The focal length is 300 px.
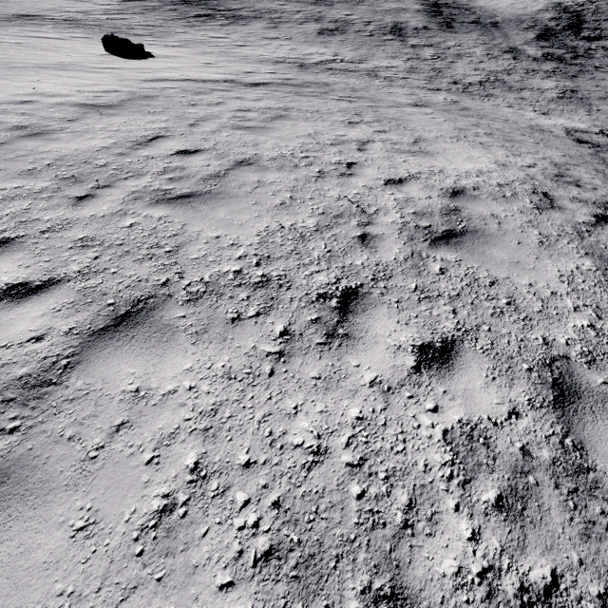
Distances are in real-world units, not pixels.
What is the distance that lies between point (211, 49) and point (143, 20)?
11967mm

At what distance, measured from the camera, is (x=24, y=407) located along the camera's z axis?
86.2 inches

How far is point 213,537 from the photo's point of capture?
5.81 feet

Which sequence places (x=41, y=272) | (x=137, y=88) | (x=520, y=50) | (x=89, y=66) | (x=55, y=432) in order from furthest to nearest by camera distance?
(x=520, y=50) > (x=89, y=66) > (x=137, y=88) > (x=41, y=272) > (x=55, y=432)

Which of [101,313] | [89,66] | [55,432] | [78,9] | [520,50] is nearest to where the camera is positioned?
[55,432]

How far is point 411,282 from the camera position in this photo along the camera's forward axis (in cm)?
373

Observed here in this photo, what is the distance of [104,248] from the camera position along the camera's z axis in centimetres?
362

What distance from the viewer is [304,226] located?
4.39 meters

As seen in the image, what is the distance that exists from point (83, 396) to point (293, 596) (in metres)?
1.94

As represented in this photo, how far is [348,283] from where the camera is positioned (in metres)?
3.59

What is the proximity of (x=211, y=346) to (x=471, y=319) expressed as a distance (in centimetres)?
277

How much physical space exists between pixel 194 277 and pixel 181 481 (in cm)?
207

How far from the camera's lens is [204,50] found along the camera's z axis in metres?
19.5

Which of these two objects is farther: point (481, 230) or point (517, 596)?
point (481, 230)

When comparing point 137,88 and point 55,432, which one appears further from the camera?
point 137,88

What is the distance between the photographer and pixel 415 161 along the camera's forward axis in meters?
7.09

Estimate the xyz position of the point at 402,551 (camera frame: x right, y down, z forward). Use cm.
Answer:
(59, 148, 181)

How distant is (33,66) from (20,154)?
910cm

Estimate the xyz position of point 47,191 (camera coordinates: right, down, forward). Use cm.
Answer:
(-380, -166, 449)

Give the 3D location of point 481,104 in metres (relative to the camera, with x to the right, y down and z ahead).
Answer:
(10.08, -11.38, 17.30)

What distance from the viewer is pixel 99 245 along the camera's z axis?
365cm

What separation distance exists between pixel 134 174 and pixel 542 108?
2505 cm

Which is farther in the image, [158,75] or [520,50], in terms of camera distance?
[520,50]
